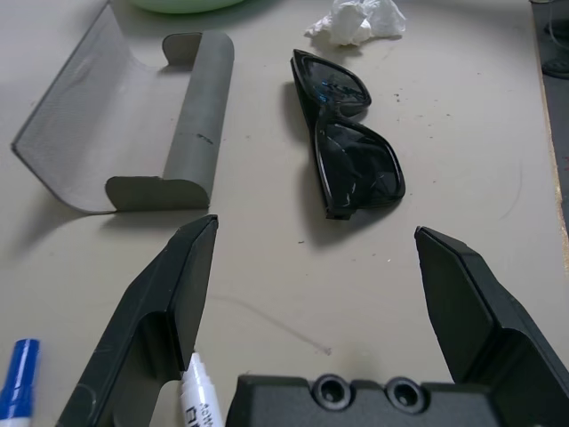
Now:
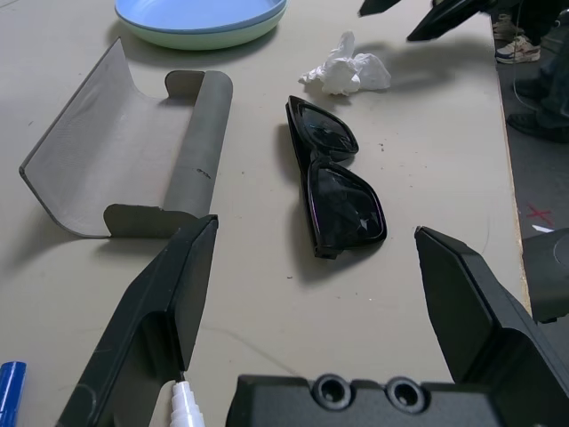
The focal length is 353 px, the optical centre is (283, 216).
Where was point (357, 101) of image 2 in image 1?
[369, 51]
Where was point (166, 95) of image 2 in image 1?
[166, 62]
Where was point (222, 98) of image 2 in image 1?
[222, 58]
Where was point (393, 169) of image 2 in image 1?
[411, 120]
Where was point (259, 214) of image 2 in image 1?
[266, 179]
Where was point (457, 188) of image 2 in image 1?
[483, 135]
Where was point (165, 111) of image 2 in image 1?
[166, 79]
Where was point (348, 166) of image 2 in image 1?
[361, 121]
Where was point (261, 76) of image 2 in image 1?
[265, 34]
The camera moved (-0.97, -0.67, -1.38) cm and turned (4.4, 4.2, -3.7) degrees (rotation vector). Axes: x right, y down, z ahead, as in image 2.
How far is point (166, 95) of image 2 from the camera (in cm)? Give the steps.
Match in image 1: (166, 62)
Lens distortion: small
Corrected for the turn = (166, 62) rotated by (-4.4, -4.2, 3.7) degrees = (150, 82)
Parallax in x = 150 - 166 = -16 px
Pixels from centre = 150 - 283 = -133 px
Depth = (focal length * move right - pixels from centre * move ahead) / parallax = (353 * (-0.97) - (-133) * (-1.38)) / (-16) = (-342.41 - 183.54) / (-16) = -525.95 / (-16) = 32.9 cm
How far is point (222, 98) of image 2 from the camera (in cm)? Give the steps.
Match in image 1: (222, 58)
Lens distortion: small
Corrected for the turn = (222, 58) rotated by (-4.4, -4.2, 3.7) degrees = (207, 83)
Parallax in x = 207 - 222 = -15 px
Pixels from centre = 207 - 283 = -76 px
Depth = (focal length * move right - pixels from centre * move ahead) / parallax = (353 * (-0.97) - (-76) * (-1.38)) / (-15) = (-342.41 - 104.88) / (-15) = -447.29 / (-15) = 29.8 cm
